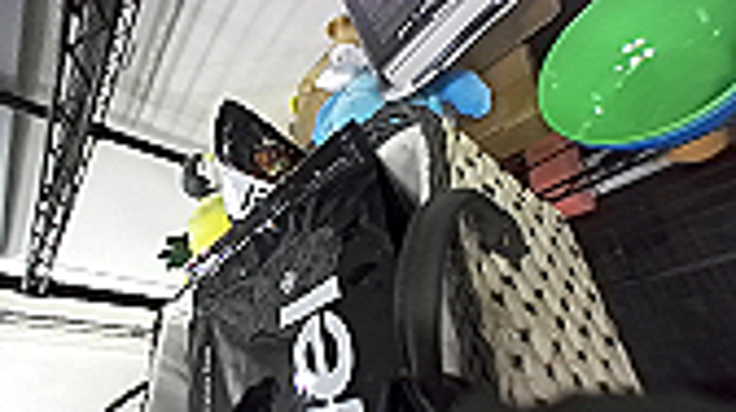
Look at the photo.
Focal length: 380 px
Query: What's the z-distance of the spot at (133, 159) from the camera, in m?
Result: The camera is 1.066 m from the spot at (133, 159).
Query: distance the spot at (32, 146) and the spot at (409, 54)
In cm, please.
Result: 90.4 cm
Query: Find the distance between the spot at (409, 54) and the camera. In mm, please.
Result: The depth is 354 mm.
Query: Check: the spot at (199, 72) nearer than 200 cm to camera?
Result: yep
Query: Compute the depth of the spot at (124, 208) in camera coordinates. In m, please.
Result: I'd say 1.292 m.
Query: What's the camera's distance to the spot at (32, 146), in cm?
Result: Roughly 83.7 cm from the viewpoint.
